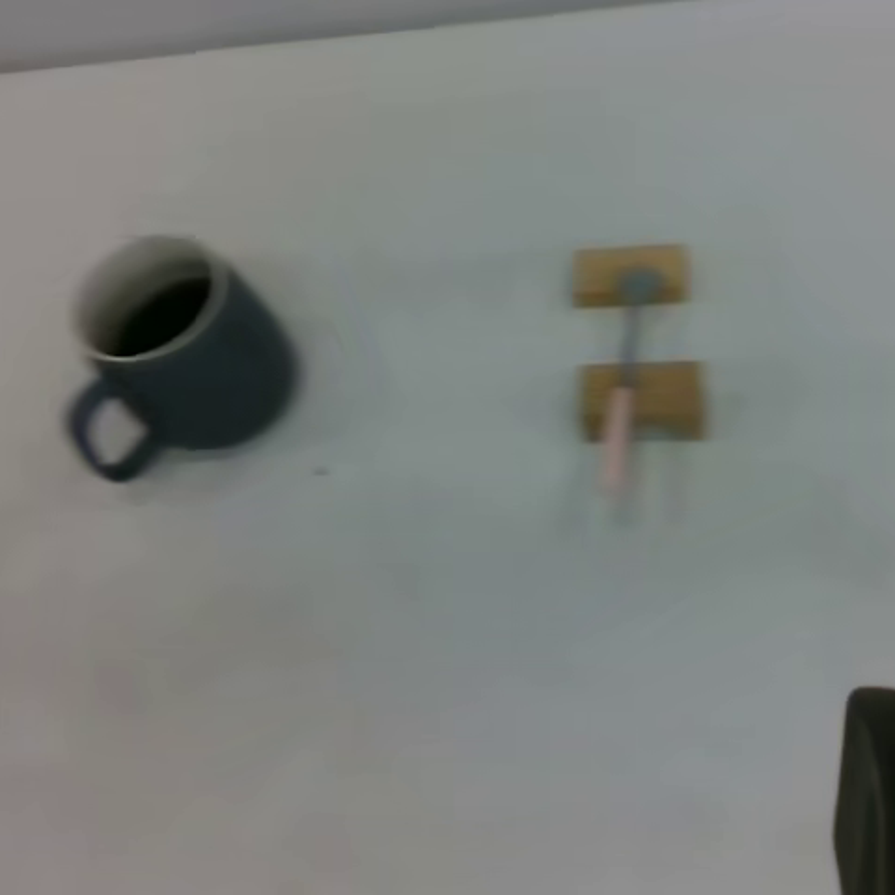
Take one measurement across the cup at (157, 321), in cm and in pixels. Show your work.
Physical size: about 10.9 cm
Opposite edges: (132, 244), (198, 448)
Apparent size = sqrt((198 - 132)^2 + (448 - 244)^2) = 214 px
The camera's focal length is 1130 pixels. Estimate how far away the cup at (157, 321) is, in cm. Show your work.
Depth = focal length * physical size / apparent size = 1130 * 10.9 / 214 = 57.6 cm
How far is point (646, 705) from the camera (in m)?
0.501
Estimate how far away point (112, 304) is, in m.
0.584
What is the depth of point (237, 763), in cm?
52.1
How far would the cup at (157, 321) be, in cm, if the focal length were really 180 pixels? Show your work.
Depth = focal length * physical size / apparent size = 180 * 10.9 / 214 = 9.2 cm
